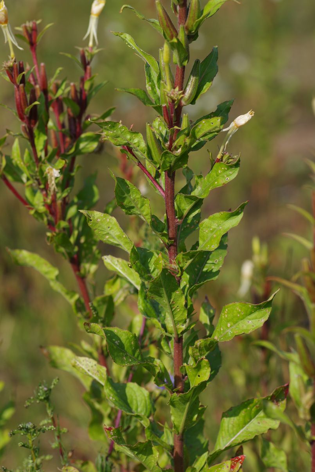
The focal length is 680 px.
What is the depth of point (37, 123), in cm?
45.9
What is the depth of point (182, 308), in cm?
38.5
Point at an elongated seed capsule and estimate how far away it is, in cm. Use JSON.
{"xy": [192, 83], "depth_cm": 36.7}
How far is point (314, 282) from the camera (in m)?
0.501
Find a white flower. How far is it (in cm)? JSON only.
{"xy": [246, 277], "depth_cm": 61.3}
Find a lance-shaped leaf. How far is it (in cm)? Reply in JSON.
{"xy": [247, 422], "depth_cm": 41.1}
